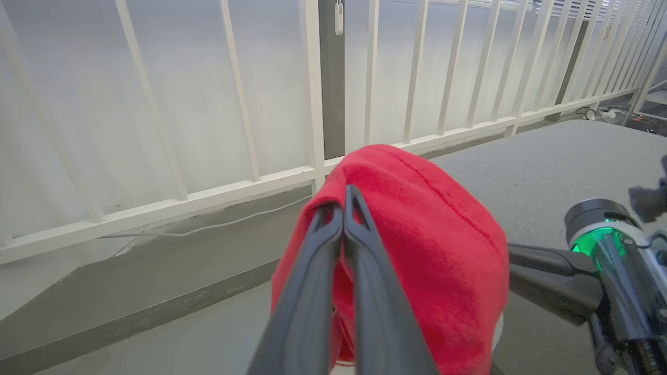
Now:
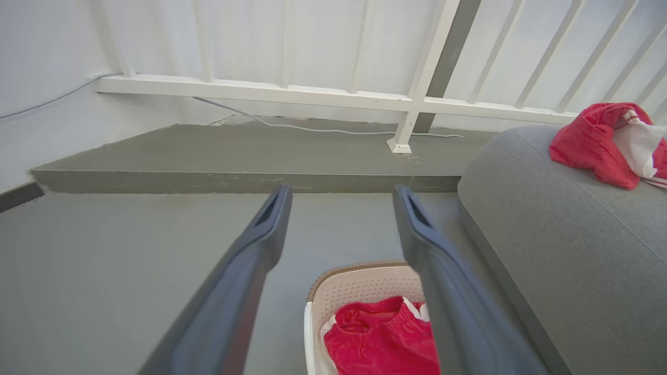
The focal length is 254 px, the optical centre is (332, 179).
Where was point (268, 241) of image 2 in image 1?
on the gripper
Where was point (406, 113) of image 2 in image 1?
[314, 180]
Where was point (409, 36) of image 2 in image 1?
[295, 110]
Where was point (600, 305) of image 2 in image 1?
[512, 322]
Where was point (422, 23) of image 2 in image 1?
[302, 97]
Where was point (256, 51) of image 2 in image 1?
[149, 165]
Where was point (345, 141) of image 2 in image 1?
[267, 222]
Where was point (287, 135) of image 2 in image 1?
[205, 237]
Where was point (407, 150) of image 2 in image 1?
hidden
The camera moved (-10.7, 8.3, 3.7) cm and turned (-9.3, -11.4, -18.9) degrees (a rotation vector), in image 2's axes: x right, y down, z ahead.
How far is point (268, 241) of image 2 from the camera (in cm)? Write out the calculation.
Same point in image 1: it moves with the camera, so can't triangulate
Depth ≈ 8.1 cm
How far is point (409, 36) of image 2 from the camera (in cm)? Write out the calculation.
Same point in image 1: (295, 110)
Lens distortion: small
Without the rotation = (295, 110) rotated by (9.3, 11.4, 18.9) degrees = (377, 63)
Shift in x = 377 − 409 = -32 px
Pixels from centre = 377 − 332 = 45 px
Depth = (focal length × move right − pixels from centre × move ahead) / shift = (254 × (-10.7) − 45 × 3.7) / (-32) = (-2717.8 − 166.5) / (-32) = -2884.3 / (-32) = 90.1 cm
